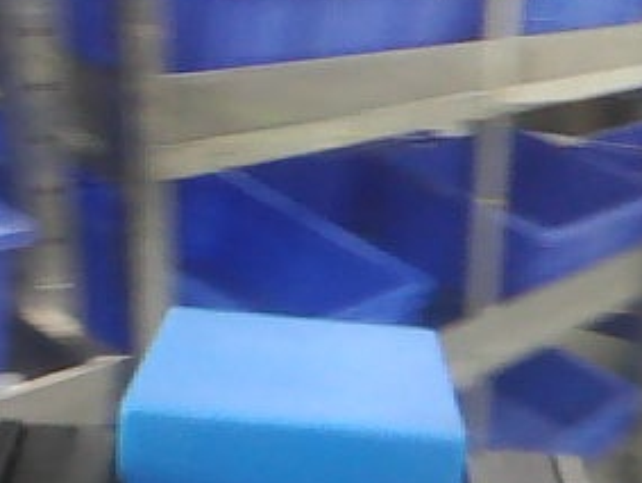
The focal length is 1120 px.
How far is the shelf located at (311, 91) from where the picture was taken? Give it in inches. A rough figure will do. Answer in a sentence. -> The shelf located at (311, 91) appears at a camera distance of 46 in.
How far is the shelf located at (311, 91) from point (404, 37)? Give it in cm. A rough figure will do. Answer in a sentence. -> The vector from the shelf located at (311, 91) to point (404, 37) has a length of 19 cm.
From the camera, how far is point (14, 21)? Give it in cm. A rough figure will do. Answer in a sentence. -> From the lens, point (14, 21) is about 98 cm away.
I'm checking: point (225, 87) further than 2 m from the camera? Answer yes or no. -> no
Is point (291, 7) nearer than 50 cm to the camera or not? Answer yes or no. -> no
